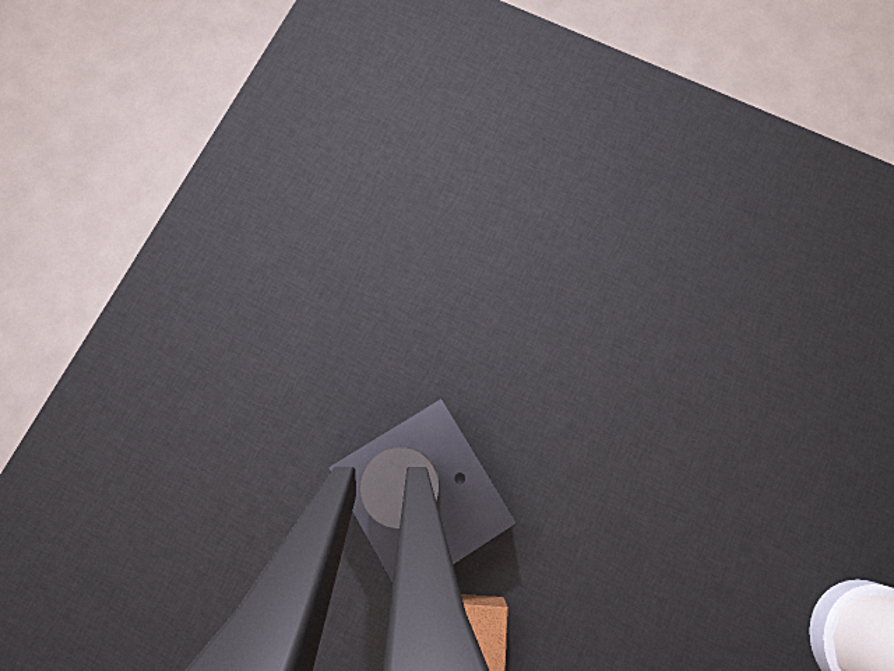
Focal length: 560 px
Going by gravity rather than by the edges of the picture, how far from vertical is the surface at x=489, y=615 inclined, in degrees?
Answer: 90
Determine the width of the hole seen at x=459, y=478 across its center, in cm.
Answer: 0.8
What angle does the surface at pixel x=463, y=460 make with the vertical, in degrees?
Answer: 90
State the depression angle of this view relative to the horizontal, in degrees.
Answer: 79
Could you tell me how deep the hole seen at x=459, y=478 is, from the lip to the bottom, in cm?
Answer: 0.7
